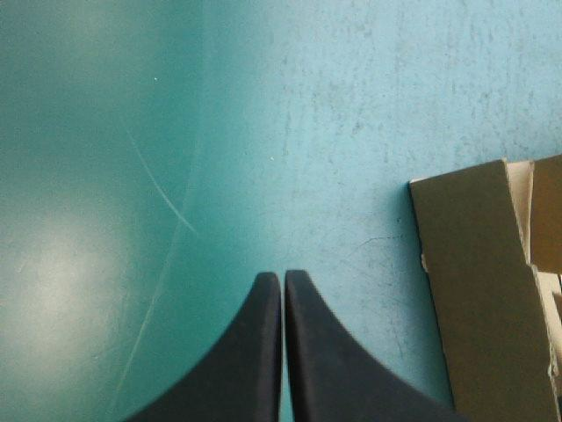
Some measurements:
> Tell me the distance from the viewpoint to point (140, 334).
approx. 30.8 cm
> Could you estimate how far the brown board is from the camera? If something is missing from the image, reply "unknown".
approx. 28.2 cm
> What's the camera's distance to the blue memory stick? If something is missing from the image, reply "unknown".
unknown
